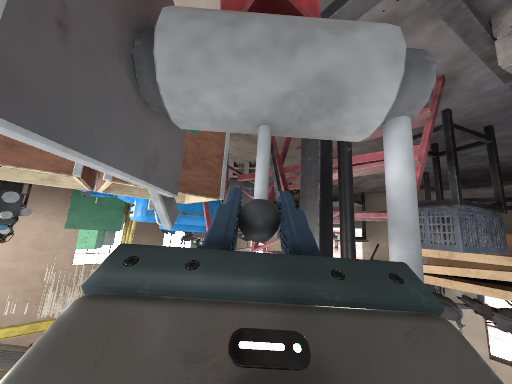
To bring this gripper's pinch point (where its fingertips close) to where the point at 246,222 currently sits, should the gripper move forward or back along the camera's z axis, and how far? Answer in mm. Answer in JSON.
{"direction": "back", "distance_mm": 39}

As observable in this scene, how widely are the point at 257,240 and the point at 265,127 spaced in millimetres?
79

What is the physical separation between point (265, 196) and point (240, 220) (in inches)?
0.92

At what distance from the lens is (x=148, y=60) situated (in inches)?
5.00

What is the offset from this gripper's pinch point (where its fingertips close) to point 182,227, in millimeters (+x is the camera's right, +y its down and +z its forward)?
(-986, 468, 2492)

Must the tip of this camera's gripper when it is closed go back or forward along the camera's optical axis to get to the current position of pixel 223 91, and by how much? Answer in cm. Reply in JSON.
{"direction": "back", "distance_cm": 4.0}

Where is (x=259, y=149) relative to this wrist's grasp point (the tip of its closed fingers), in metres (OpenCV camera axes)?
(0.000, -0.037, -0.023)

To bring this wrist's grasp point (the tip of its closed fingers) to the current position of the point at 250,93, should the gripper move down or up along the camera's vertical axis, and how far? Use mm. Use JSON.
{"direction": "up", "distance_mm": 68}

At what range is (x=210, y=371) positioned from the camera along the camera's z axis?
42 millimetres

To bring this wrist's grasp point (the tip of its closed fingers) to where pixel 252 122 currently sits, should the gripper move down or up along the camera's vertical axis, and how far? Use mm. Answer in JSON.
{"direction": "up", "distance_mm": 56}

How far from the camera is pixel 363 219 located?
1.155 m

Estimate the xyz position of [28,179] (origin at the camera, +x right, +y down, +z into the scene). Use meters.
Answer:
(-1.455, -0.080, 1.270)

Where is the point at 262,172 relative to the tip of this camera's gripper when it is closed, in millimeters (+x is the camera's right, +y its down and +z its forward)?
(2, -20, -27)

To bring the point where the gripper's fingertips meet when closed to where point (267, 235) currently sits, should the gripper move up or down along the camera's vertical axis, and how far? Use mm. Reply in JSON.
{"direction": "down", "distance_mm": 21}

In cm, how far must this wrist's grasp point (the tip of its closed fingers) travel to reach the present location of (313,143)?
57.8

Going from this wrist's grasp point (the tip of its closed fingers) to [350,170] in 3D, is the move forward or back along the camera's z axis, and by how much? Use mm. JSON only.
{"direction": "forward", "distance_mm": 548}

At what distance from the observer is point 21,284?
569.9 cm

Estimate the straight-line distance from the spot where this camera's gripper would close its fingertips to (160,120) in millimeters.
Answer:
109

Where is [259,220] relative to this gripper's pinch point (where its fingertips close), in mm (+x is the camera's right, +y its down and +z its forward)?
(-1, 11, -42)
